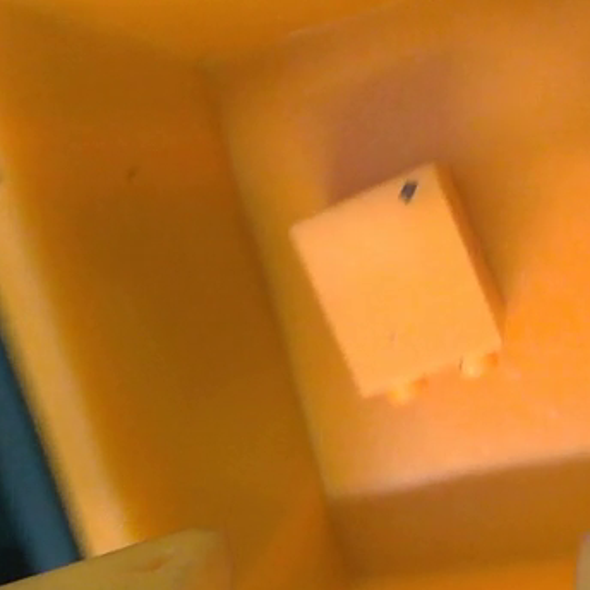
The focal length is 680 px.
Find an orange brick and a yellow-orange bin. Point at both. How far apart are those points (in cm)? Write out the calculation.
Orange brick: at (398, 280), depth ≈ 13.4 cm
Yellow-orange bin: at (107, 288), depth ≈ 11.0 cm
Offset across the image ≈ 4.8 cm
Depth offset = 13.4 - 11.0 = 2.4 cm
Total distance = sqrt(offset across the image^2 + depth offset^2) = sqrt(4.8^2 + 2.4^2) = 5.4 cm
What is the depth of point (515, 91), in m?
0.150
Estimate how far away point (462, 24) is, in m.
0.148
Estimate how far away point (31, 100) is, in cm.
10.1
